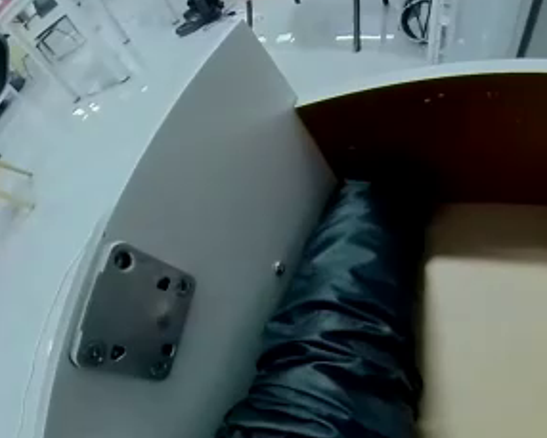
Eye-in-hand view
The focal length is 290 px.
For this image, determine the depth of the spot at pixel column 205, row 77.
a. 6.5 cm
b. 12.9 cm
-> b. 12.9 cm
the depth at the spot at pixel column 69, row 215?
a. 201.9 cm
b. 118.3 cm
-> b. 118.3 cm
How far away from the viewer does the spot at pixel column 473, row 241 sit?
a. 9.1 cm
b. 15.7 cm
-> b. 15.7 cm
Depth comparison between the spot at pixel column 85, row 417 and the spot at pixel column 417, row 314: which is farther?
a. the spot at pixel column 417, row 314
b. the spot at pixel column 85, row 417
-> a. the spot at pixel column 417, row 314
